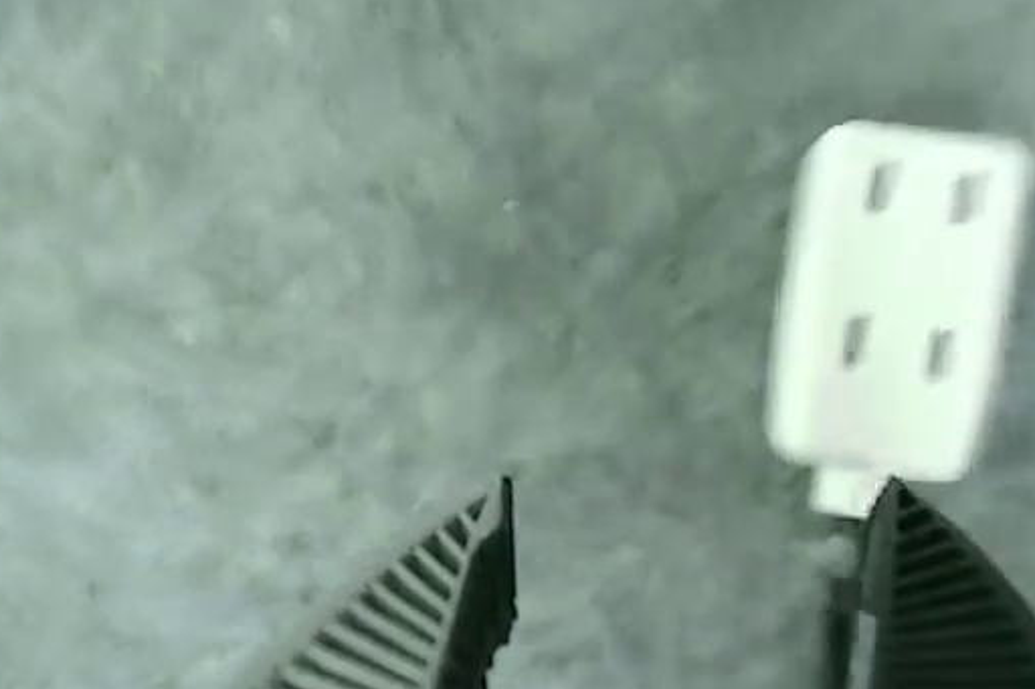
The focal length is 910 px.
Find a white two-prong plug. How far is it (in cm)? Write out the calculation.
Pixel: (910, 215)
Edge pixels: (855, 515), (925, 129)
Apparent size = √((925 − 855)² + (515 − 129)²) = 392 px
Actual size ≈ 5.8 cm
Depth = focal length × actual size / apparent size = 910 × 5.8 / 392 = 13.5 cm
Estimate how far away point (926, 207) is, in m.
0.13
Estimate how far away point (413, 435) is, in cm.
15.2
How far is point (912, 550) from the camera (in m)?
0.11
